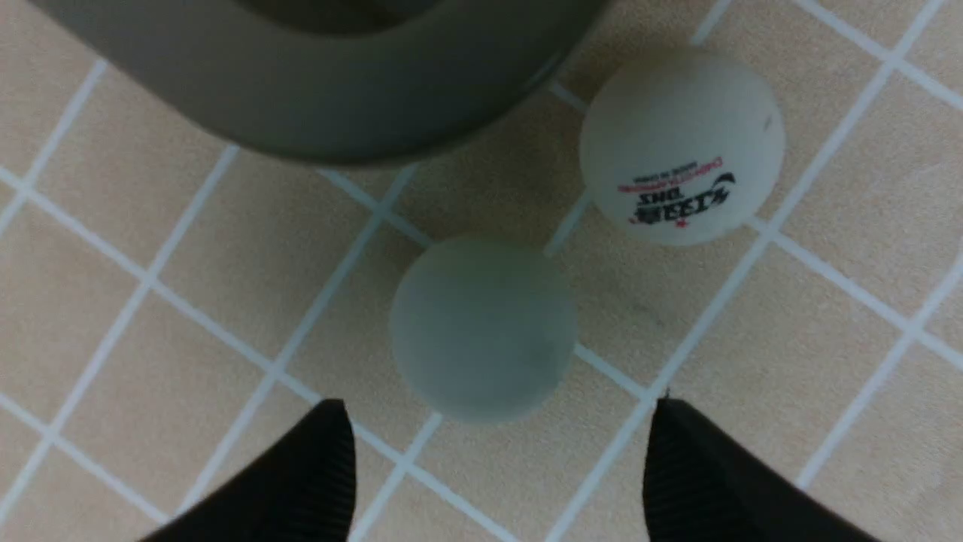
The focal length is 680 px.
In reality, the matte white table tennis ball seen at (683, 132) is 38mm wide.
